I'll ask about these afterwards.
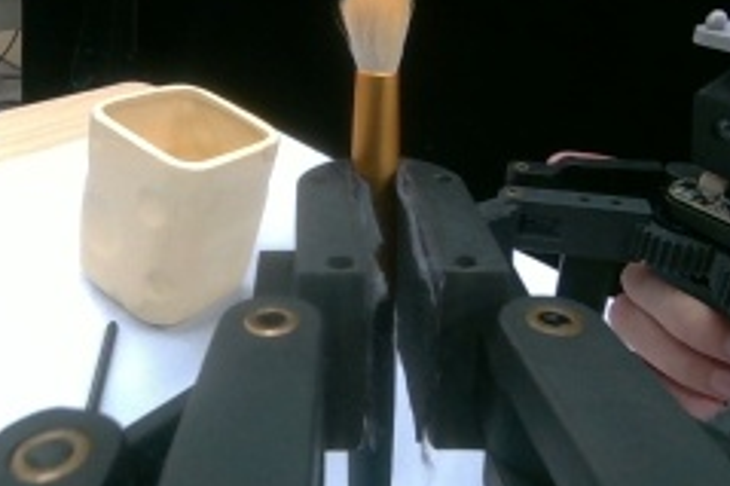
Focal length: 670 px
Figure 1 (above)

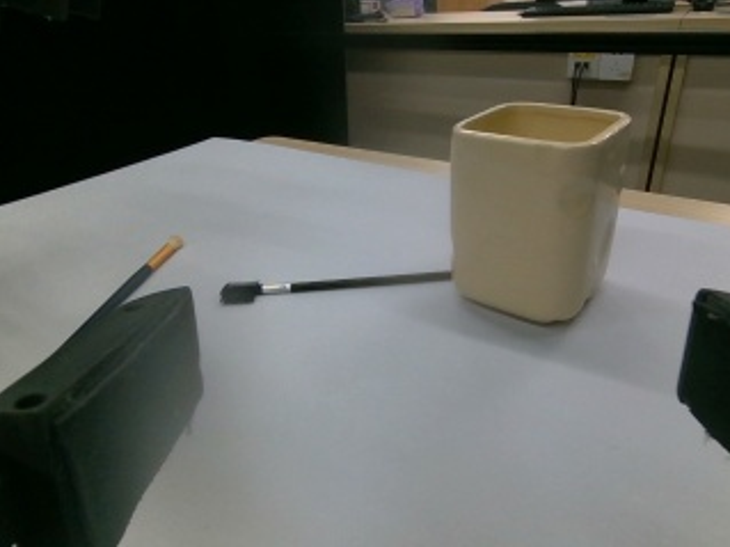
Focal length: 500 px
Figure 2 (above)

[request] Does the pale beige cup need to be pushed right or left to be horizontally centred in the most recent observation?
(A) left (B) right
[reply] A
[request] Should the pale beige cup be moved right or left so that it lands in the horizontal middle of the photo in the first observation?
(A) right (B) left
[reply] A
